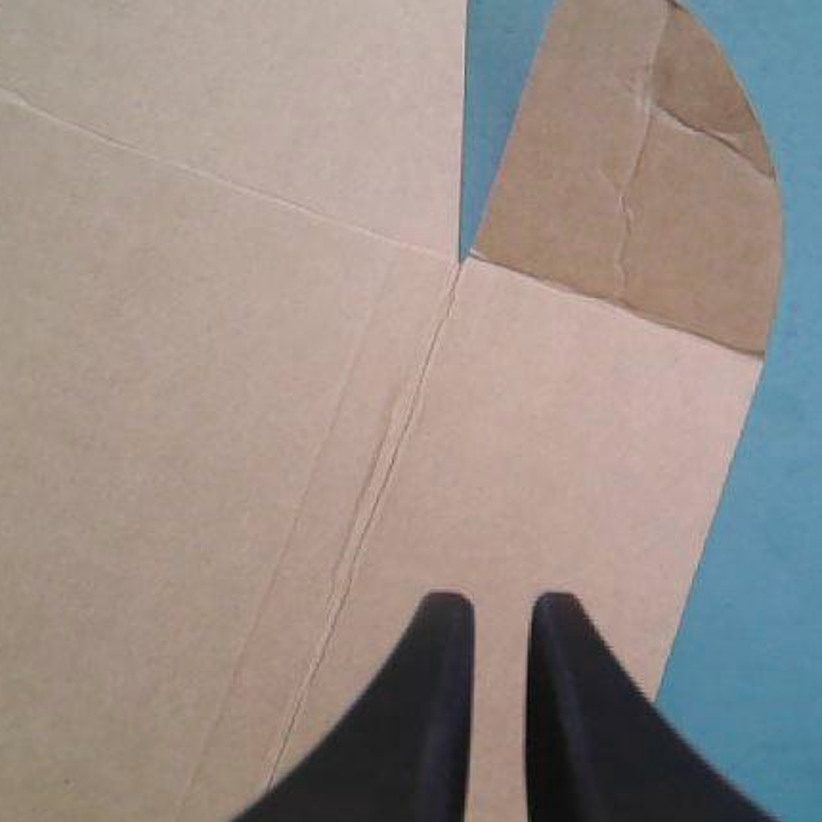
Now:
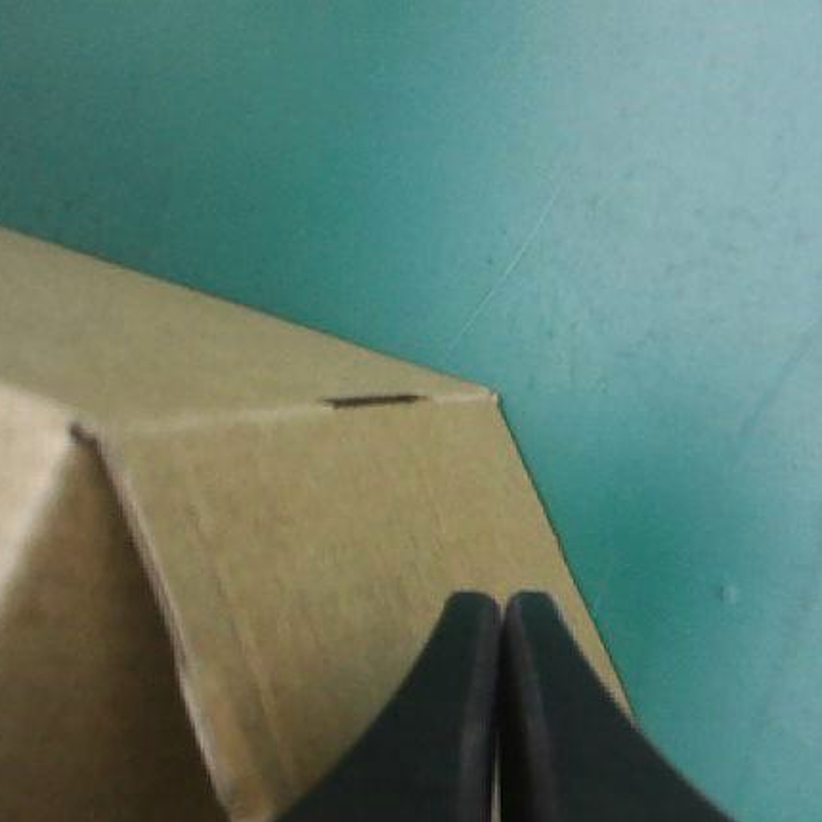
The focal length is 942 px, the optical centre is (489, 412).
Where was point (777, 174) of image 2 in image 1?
out of view
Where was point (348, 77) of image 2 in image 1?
out of view
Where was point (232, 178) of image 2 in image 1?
out of view
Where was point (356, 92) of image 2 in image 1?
out of view
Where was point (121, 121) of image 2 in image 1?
out of view
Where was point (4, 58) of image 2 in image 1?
out of view
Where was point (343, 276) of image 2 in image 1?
out of view
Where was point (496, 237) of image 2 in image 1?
out of view
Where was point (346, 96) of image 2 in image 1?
out of view
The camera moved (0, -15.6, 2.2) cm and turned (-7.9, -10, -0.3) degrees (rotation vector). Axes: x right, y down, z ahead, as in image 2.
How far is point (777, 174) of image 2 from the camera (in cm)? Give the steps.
Match in image 1: out of view, so can't triangulate
Estimated depth ≈ 25.7 cm
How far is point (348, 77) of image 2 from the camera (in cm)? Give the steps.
Match in image 1: out of view, so can't triangulate
Estimated depth ≈ 28.1 cm
